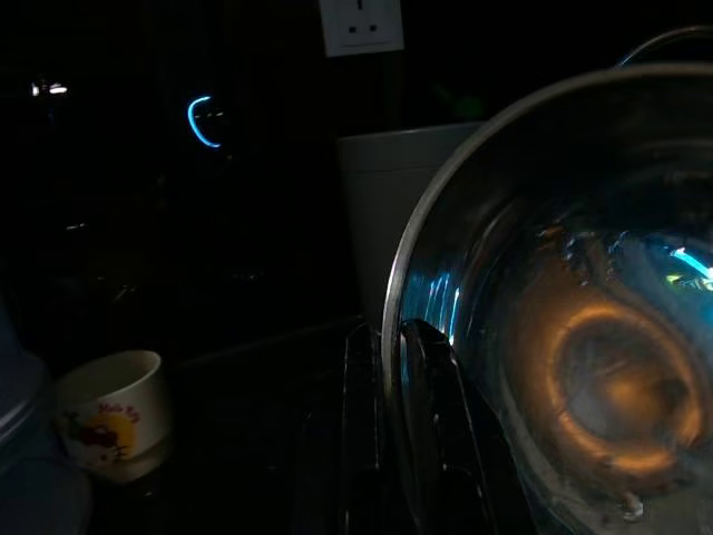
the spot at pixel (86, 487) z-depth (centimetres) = 33.4
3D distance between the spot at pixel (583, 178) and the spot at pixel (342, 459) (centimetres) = 11.2
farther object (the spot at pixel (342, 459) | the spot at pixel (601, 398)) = spot at pixel (601, 398)
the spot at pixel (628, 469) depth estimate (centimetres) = 12.9
